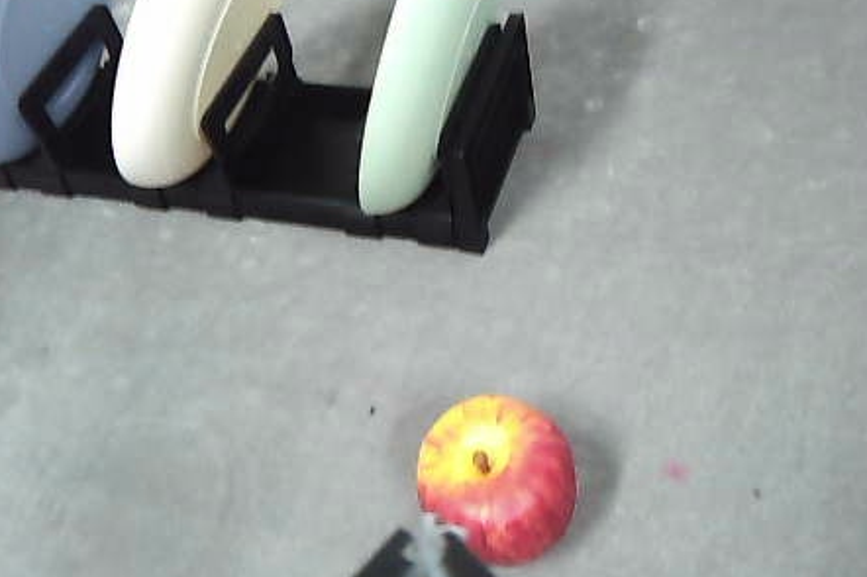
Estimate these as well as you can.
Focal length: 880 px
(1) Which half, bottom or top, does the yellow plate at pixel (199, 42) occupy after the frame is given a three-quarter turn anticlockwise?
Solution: top
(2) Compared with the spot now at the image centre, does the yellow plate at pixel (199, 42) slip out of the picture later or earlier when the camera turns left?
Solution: later
